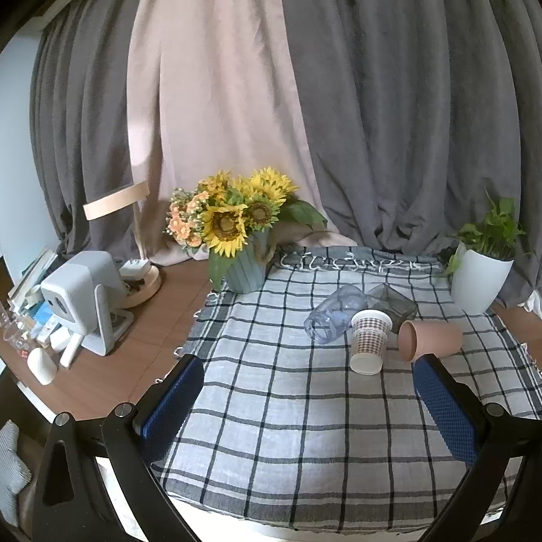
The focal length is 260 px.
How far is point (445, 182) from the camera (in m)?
0.493
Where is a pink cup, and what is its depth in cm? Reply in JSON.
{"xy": [430, 339], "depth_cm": 37.6}
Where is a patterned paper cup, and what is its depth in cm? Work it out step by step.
Location: (369, 341)
Edges: (351, 341), (386, 342)
Span in the image = sqrt((386 - 351)^2 + (342 - 341)^2) = 35 px
Real span: about 5.6 cm
Depth = focal length * real span / span in the image = 260 * 5.6 / 35 = 41.6 cm
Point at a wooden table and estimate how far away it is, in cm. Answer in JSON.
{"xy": [116, 375], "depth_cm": 36.3}
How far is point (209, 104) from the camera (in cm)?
46.2
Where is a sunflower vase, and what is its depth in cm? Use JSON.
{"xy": [245, 271], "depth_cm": 54.5}
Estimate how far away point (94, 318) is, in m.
0.367
